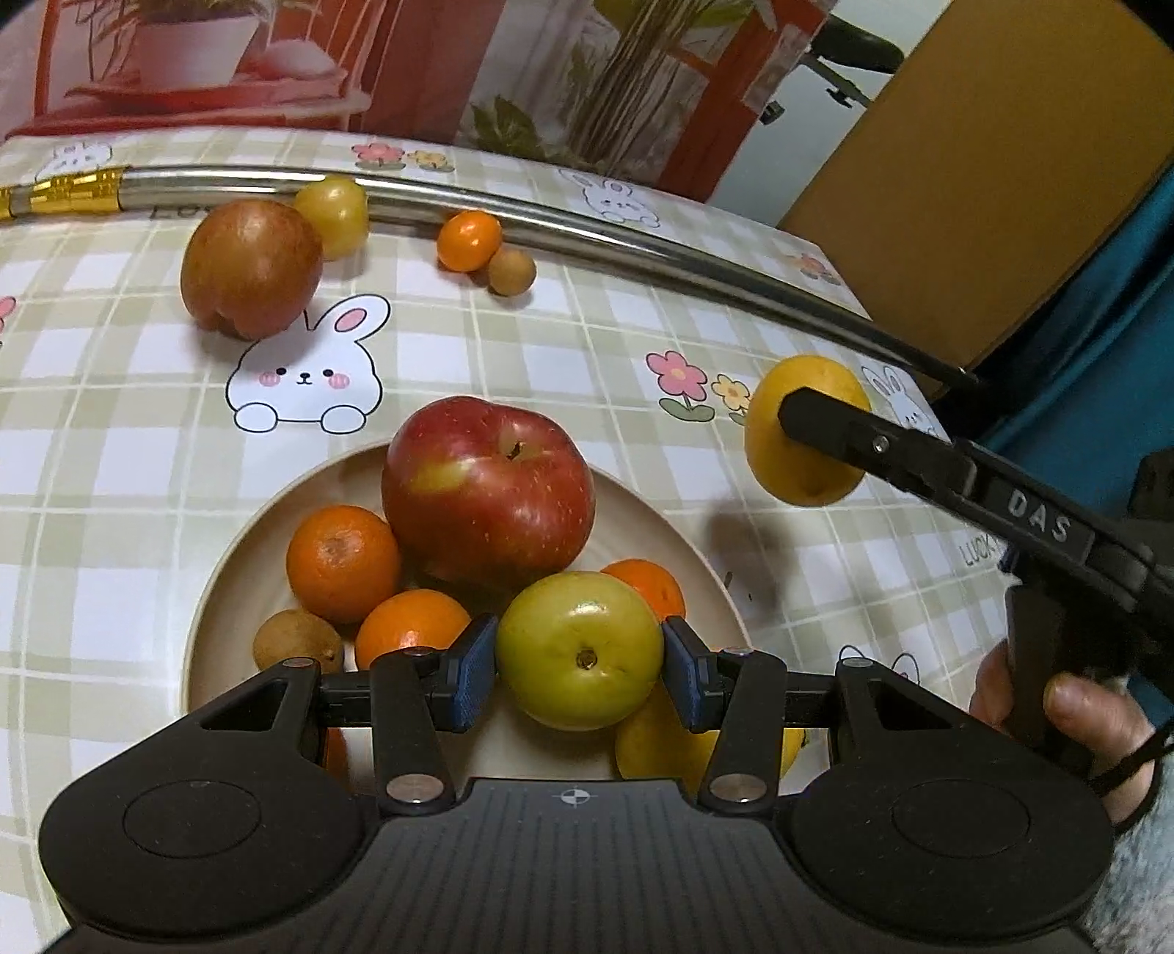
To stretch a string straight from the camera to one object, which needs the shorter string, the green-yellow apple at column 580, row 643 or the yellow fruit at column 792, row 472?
The green-yellow apple.
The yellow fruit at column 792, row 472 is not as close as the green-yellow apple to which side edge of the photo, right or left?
Left.
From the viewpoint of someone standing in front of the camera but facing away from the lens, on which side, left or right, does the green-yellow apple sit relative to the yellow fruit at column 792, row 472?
Left.
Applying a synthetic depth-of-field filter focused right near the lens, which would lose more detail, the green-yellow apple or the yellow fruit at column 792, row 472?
The yellow fruit.
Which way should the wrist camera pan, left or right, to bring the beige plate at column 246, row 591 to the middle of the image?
Left.
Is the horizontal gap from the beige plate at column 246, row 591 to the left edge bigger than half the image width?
No.
